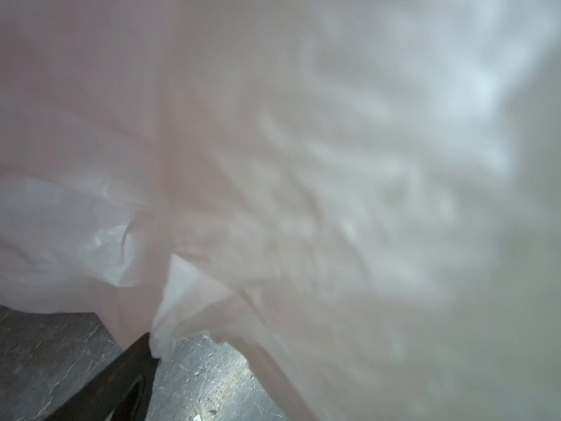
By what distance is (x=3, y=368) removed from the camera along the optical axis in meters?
0.159

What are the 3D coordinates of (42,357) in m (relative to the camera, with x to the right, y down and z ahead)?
(-0.172, 0.099, 0.167)

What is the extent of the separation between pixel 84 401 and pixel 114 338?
0.152 m

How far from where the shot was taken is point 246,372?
0.716ft

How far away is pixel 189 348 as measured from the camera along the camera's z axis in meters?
0.204

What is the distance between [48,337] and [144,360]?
159 mm

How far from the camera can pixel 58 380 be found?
168 millimetres

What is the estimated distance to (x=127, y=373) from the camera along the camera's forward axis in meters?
0.070

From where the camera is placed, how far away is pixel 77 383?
0.172 meters

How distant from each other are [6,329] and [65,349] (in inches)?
1.54

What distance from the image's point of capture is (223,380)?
0.690 feet

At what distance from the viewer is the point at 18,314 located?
166 millimetres

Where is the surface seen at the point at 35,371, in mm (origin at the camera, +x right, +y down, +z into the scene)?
(-175, 107, 165)

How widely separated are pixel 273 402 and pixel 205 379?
6.8cm

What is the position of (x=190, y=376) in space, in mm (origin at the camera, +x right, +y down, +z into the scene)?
(-77, 133, 201)

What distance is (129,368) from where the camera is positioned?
7.2cm
